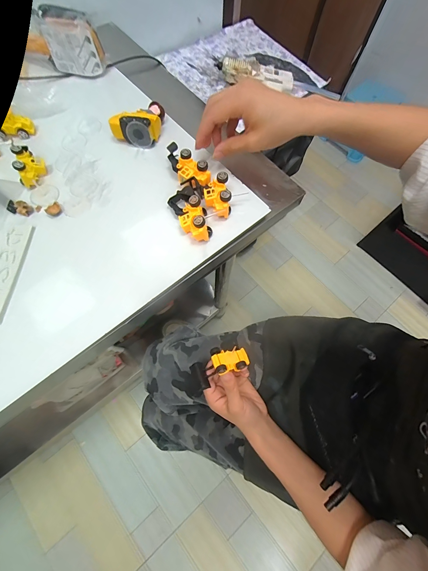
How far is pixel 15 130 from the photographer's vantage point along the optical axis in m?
0.382

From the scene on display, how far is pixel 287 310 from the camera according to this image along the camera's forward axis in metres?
1.089

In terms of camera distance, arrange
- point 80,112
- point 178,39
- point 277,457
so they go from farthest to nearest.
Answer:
point 178,39 > point 80,112 > point 277,457

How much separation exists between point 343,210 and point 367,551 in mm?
1350

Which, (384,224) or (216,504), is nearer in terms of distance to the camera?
(216,504)

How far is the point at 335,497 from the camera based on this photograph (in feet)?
0.996

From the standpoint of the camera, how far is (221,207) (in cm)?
32.7

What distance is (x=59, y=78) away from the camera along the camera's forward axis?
17.66 inches

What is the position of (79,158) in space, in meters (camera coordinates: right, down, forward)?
(-0.206, -0.195, 0.381)

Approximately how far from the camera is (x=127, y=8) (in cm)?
66.3

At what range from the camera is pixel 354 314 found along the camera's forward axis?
1087mm

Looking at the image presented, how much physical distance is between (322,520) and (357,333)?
294 mm

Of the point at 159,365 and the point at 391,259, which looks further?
the point at 391,259

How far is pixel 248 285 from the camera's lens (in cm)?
112.5

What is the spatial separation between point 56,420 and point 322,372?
31.67 inches

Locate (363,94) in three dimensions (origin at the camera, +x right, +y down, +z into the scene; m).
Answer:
(0.731, -0.934, 1.221)

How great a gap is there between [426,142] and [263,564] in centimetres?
119.7

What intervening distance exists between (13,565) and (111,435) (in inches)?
16.36

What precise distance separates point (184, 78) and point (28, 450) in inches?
45.63

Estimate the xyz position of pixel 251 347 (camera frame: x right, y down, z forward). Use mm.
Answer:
(67, 111, 449)

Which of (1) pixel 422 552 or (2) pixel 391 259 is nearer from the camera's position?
(1) pixel 422 552

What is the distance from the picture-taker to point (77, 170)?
0.373 meters

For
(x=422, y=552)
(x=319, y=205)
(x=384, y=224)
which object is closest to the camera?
(x=422, y=552)
